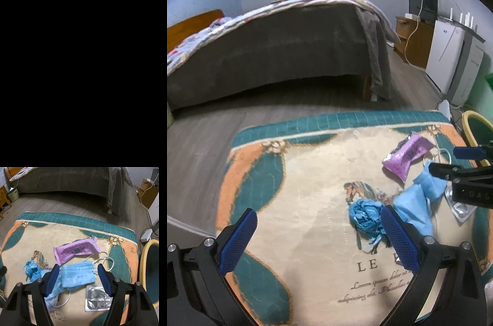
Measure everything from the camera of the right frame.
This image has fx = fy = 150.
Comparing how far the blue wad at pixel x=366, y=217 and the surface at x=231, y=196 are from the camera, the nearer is the blue wad at pixel x=366, y=217.
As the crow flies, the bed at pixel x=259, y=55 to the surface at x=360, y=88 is fifty-six centimetres.
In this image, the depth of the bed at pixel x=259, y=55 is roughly fifty-four centimetres.
